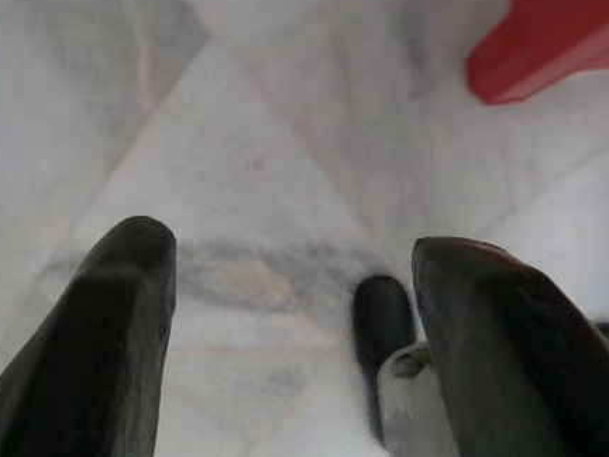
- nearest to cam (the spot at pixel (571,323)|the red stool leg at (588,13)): spot at pixel (571,323)
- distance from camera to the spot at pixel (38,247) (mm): 623
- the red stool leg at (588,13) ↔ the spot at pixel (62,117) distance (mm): 517
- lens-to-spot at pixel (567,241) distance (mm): 645
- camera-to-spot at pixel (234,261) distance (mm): 633
